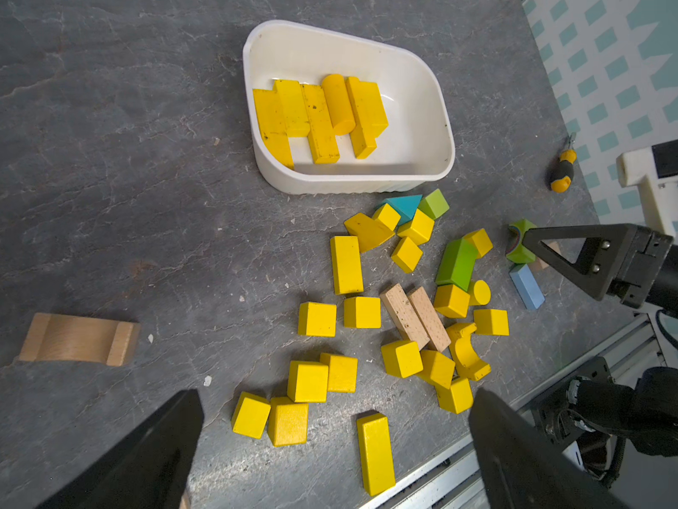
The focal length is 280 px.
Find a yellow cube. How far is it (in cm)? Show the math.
Pixel: (251, 412)
Edges: (234, 410), (267, 420)
Apparent size = √((267 - 234)² + (420 - 410)²) = 34 px
Physical size ≈ 2.8 cm
Distance = focal length × physical size / apparent size = 280 × 2.8 / 34 = 23.1 cm
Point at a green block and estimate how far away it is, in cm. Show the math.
Pixel: (460, 255)
Edges: (451, 284), (464, 239)
Apparent size = √((464 - 451)² + (284 - 239)²) = 47 px
Physical size ≈ 6.1 cm
Distance = focal length × physical size / apparent size = 280 × 6.1 / 47 = 36.3 cm
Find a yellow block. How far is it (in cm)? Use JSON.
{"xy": [373, 426], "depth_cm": 28.7}
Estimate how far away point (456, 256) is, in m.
0.366
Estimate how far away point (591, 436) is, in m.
0.433
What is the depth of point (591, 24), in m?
0.585
